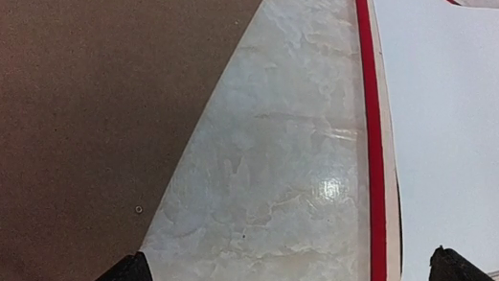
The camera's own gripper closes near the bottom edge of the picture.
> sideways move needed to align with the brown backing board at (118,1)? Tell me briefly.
Around 0.139 m left.
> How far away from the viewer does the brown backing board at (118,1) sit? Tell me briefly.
0.250 m, roughly.
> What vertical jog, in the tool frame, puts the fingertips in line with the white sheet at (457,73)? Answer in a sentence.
Move the gripper 0.050 m down.
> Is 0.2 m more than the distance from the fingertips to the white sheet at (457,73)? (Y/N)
N.
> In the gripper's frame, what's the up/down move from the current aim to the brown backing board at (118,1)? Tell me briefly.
0.057 m up relative to the gripper axis.
